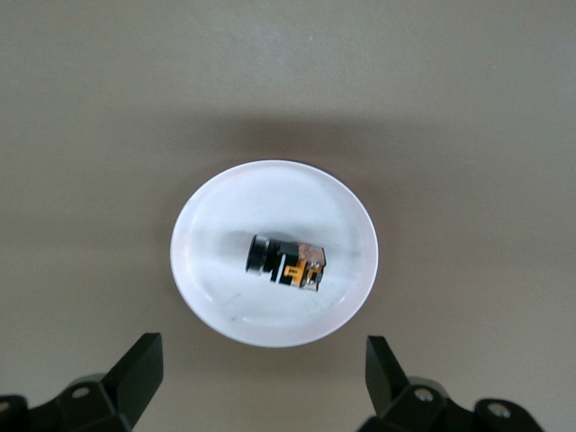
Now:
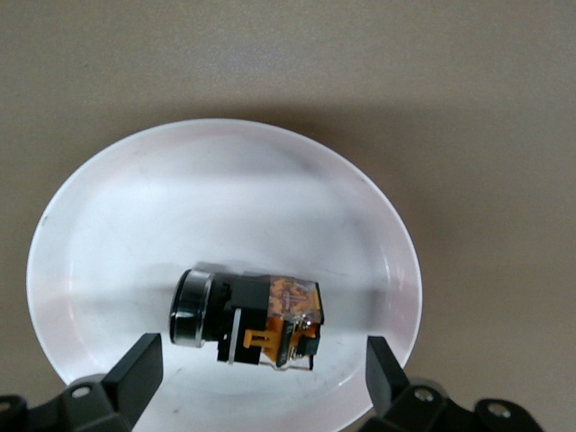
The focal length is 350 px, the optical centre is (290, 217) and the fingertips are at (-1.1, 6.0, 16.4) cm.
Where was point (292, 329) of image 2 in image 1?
[309, 268]
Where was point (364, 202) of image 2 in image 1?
[351, 207]
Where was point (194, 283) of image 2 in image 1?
[260, 242]
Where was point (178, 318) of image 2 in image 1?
[252, 259]
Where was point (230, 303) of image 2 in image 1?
[279, 251]
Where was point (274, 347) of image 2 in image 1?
[299, 277]
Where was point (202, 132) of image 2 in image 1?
[271, 165]
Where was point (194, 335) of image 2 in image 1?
[259, 268]
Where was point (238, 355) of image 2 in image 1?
[280, 279]
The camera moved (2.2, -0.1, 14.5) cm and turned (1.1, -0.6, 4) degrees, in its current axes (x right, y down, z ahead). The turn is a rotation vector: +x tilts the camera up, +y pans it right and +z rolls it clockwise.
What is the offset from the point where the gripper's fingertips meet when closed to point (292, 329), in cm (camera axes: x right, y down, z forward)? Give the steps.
In image 1: (309, 268)
Lens distortion: small
Without the rotation = (309, 268) rotated by (-1.1, 0.6, -4) degrees = (316, 273)
Parallax in y = 273 - 329 = -56 px
Pixels from centre = 273 - 217 = 56 px
Depth = (focal length * move down - pixels from centre * move ahead) / parallax = (350 * (-0.1) - 56 * 14.5) / (-56) = (-35 - 812) / (-56) = -847 / (-56) = 15.1 cm
Right of the camera = (x - centre x) * depth / focal length = (292 - 290) * 15.1 / 350 = 0.1 cm
Down from the camera = (y - centre y) * depth / focal length = (329 - 217) * 15.1 / 350 = 4.8 cm
From the fingertips = (right, down, depth) - fingertips = (0.1, 4.8, 15.1) - (-1.1, 6.0, 16.4) = (1.2, -1.2, -1.3) cm
If I closed now, would that point be between the fingertips? maybe
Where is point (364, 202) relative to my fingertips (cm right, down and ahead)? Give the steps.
In image 1: (351, 207)
Lens distortion: small, but the shift is too small to rely on once the turn is undone
Depth ≈ 15.9 cm
Right of the camera = (x - centre x) * depth / focal length = (364 - 290) * 15.9 / 350 = 3.4 cm
Down from the camera = (y - centre y) * depth / focal length = (202 - 217) * 15.9 / 350 = -0.7 cm
From the fingertips = (right, down, depth) - fingertips = (3.4, -0.7, 15.9) - (-1.1, 6.0, 16.4) = (4.5, -6.7, -0.5) cm
If I closed now, would that point be between the fingertips? no
